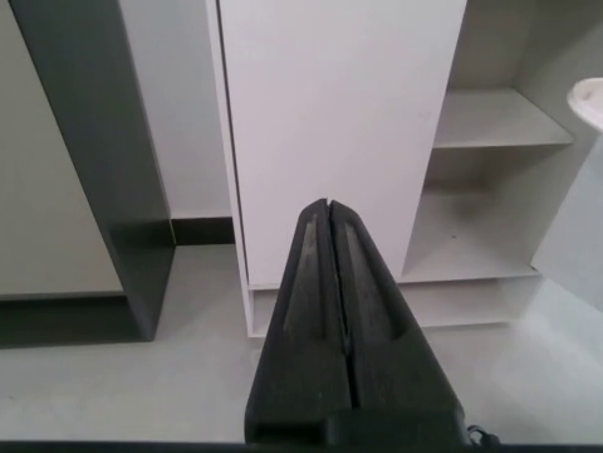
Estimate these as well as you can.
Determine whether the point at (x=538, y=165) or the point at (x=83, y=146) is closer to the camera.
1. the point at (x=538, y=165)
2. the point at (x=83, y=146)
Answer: 2
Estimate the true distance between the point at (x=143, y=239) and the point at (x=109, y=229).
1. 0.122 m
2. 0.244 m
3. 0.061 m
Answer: 1
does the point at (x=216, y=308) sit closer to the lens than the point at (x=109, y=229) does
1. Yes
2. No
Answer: 2
